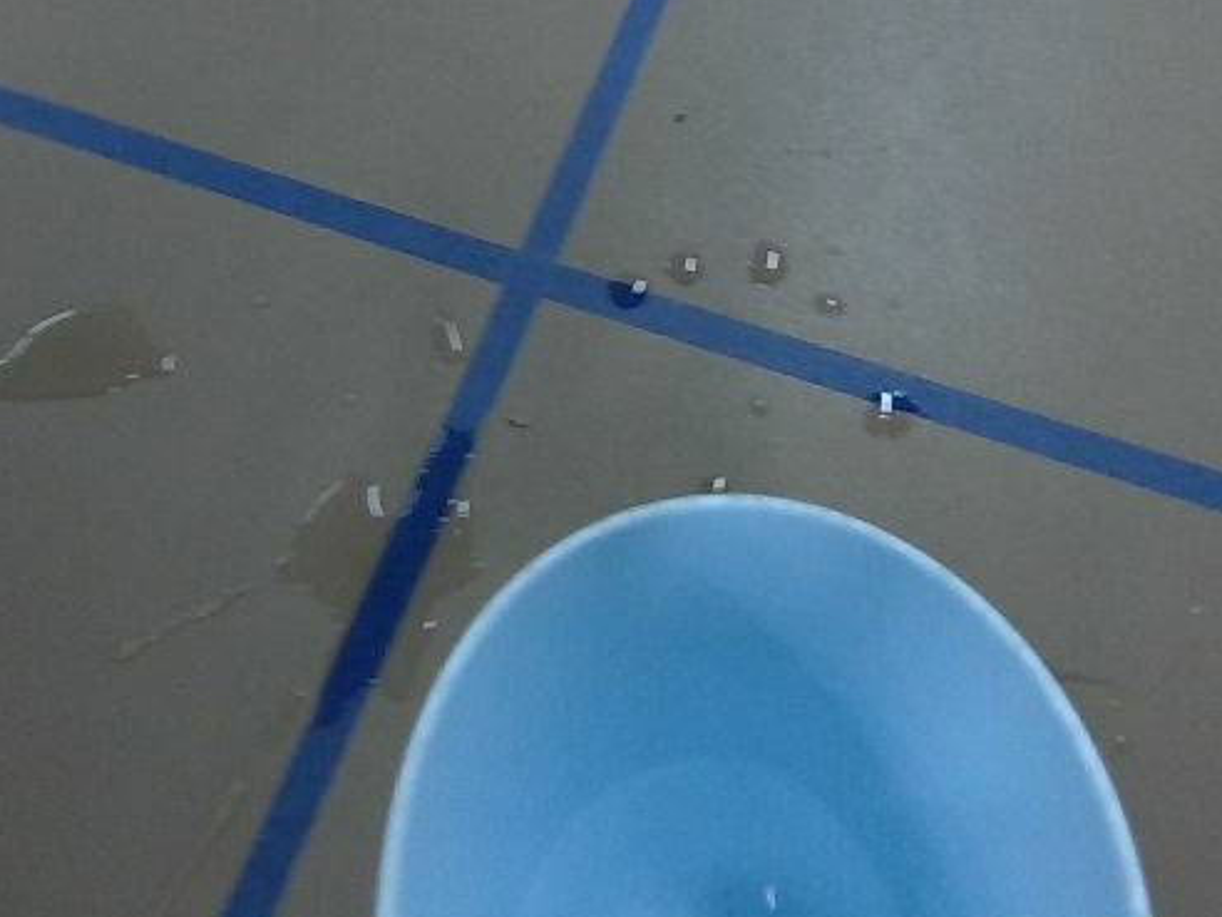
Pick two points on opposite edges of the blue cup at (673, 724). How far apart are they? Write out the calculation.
Physical size: about 9.0 cm
Edge pixels: (418, 724), (1079, 724)
Size in pixels = 1079 - 418 = 661 px
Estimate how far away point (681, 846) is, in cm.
19.5
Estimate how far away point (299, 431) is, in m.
0.265
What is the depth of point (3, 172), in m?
0.296
